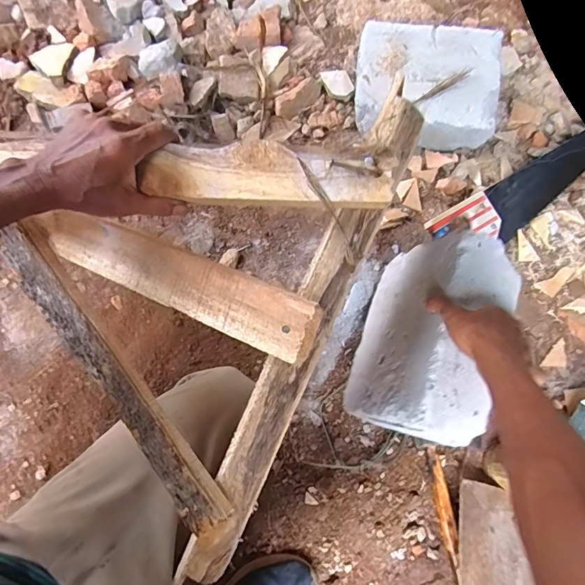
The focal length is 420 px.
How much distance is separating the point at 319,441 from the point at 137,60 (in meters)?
0.831

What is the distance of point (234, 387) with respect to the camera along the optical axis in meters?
0.568

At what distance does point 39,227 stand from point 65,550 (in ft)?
1.139

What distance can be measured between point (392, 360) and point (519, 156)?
53.8cm

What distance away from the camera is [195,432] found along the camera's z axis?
0.536 m

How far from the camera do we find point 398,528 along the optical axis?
678 mm

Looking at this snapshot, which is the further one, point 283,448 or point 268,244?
point 268,244

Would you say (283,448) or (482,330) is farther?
(283,448)

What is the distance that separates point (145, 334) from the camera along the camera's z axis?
71.4 cm

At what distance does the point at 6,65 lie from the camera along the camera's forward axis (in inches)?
34.24

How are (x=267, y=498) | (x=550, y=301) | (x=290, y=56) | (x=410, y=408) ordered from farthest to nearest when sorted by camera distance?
(x=290, y=56) → (x=550, y=301) → (x=267, y=498) → (x=410, y=408)

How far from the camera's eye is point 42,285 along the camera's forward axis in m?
0.469

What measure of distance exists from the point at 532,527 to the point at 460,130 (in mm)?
664

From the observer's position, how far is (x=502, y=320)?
17.43 inches

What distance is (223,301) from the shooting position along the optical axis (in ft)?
1.335

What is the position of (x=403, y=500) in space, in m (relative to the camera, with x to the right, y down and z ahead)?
(0.179, 0.334, 0.677)

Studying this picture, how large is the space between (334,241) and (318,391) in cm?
35.2

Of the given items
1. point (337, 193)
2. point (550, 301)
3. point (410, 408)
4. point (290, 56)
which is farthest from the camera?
point (290, 56)

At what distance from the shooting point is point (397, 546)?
0.677 m

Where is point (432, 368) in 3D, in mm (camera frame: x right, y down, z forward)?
(158, 86, 474)

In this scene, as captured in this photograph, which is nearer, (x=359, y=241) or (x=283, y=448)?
(x=359, y=241)

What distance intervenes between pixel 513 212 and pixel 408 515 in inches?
22.07

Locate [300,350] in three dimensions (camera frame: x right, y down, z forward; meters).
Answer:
(0.007, 0.052, 0.384)
